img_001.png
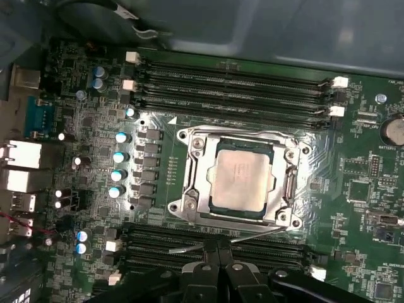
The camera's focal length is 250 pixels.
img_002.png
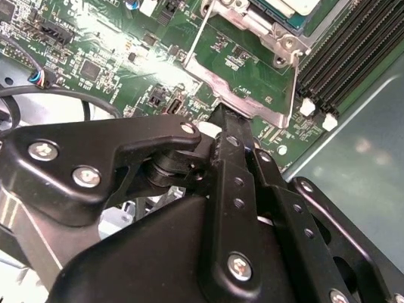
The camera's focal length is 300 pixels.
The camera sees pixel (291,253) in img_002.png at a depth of 7.9 centimeters.
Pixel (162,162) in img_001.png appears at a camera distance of 19.2 centimeters.
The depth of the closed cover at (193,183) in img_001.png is 18.7 centimeters.
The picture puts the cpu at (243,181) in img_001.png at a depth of 18.3 centimeters.
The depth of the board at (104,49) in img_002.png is 18.9 centimeters.
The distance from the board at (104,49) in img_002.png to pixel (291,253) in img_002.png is 16.6 centimeters.
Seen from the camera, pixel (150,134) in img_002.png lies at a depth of 9.8 centimeters.
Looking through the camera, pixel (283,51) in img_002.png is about 18.4 centimeters away.
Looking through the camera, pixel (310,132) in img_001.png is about 19.0 centimeters away.
